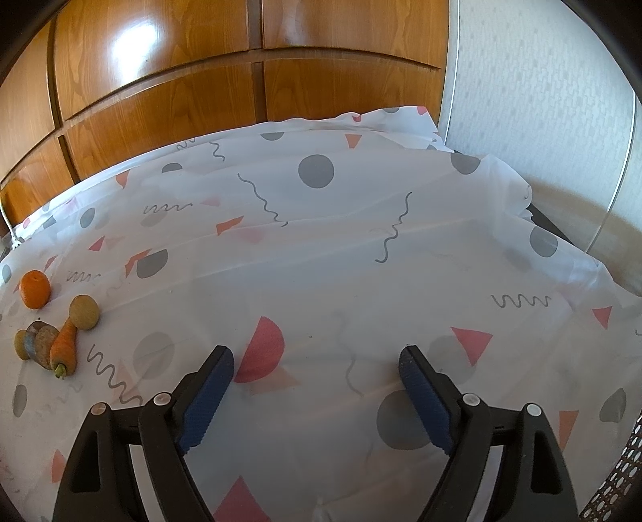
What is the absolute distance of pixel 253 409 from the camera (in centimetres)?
9.5

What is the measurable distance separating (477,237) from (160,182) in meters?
0.336

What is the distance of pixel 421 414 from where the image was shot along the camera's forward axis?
3.06 inches

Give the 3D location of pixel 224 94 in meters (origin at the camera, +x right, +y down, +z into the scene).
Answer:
(-0.142, -0.295, 0.290)

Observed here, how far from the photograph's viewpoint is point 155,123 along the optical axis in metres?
0.280

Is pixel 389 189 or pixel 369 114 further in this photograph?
pixel 369 114

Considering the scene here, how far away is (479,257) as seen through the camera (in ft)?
0.521

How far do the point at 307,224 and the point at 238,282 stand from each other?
7.0cm

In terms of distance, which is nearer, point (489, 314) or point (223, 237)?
point (489, 314)

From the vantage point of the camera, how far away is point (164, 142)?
1.014ft

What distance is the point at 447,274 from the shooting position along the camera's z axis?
0.148m

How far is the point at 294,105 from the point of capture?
0.338 m

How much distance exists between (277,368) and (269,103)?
39.8 centimetres

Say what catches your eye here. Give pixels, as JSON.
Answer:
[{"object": "cut stub", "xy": [40, 343]}, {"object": "round tan fruit", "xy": [84, 312]}, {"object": "carrot", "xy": [64, 347]}]

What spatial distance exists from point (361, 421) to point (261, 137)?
29.3cm

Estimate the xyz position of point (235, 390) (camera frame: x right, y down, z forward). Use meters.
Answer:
(-0.036, 0.050, 0.101)

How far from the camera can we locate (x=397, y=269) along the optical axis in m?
0.151

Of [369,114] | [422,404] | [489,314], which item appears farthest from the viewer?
[369,114]
